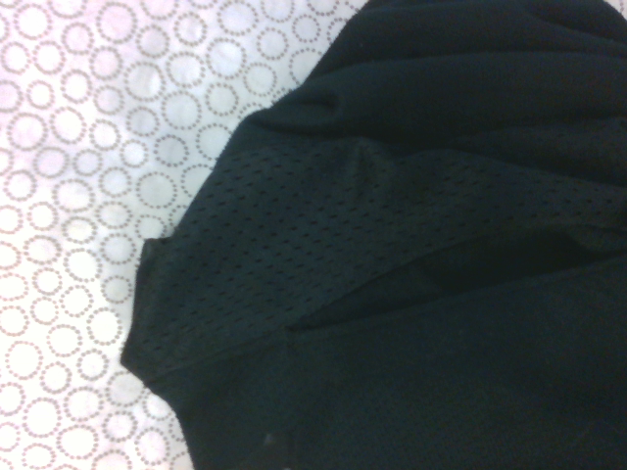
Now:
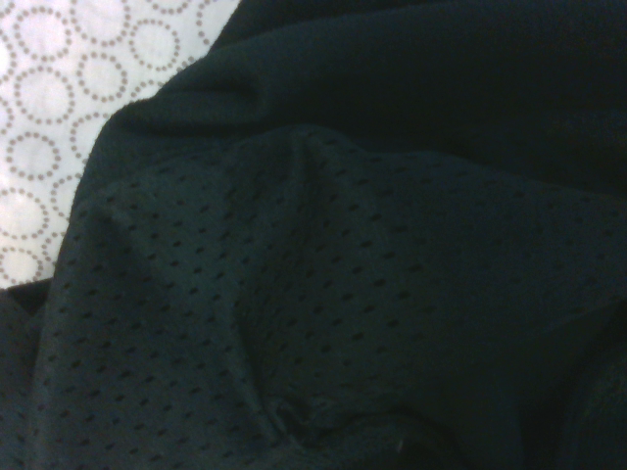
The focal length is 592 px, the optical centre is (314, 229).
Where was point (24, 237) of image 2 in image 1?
[158, 207]
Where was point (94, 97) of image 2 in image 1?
[215, 112]
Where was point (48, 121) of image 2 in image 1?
[182, 128]
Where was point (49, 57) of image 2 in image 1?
[187, 85]
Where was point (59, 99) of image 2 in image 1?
[191, 113]
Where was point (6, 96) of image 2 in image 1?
[155, 109]
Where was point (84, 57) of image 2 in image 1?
[212, 86]
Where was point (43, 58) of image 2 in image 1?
[183, 85]
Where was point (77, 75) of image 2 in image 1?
[205, 98]
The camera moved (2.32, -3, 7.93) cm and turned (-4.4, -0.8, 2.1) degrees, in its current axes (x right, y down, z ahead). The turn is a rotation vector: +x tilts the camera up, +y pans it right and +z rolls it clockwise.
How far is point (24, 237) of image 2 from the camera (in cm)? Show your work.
Match in image 1: (158, 207)
Lens distortion: small
Corrected for the turn = (158, 207) rotated by (4.4, 0.8, -2.1) degrees = (164, 167)
Parallax in x = 164 - 24 = 140 px
Pixels from centre = 164 - 314 = -150 px
Depth = (focal length * move right - pixels from centre * move ahead) / parallax = (592 * 2.32 - (-150) * 7.93) / 140 = (1373.44 - (-1189.5)) / 140 = 2562.94 / 140 = 18.3 cm
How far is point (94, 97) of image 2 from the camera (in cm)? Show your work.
Match in image 1: (215, 112)
Lens distortion: small
Corrected for the turn = (215, 112) rotated by (4.4, 0.8, -2.1) degrees = (217, 68)
Parallax in x = 217 - 94 = 123 px
Pixels from centre = 217 - 314 = -97 px
Depth = (focal length * move right - pixels from centre * move ahead) / parallax = (592 * 2.32 - (-97) * 7.93) / 123 = (1373.44 - (-769.21)) / 123 = 2142.65 / 123 = 17.4 cm
